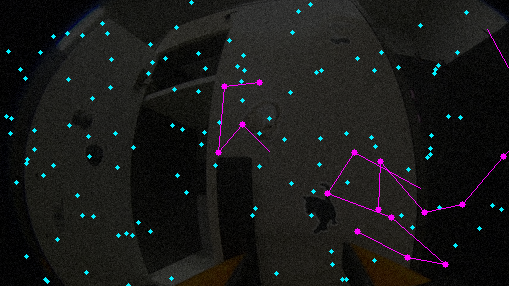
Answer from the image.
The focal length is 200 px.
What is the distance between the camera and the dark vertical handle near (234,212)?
15.6cm
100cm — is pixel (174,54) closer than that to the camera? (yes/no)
yes
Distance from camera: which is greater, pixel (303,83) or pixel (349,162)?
pixel (303,83)
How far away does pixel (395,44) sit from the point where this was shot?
79.3cm
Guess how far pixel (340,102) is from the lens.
19.9cm
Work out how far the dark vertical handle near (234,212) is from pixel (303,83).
18.1cm
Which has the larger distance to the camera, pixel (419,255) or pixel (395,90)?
pixel (395,90)
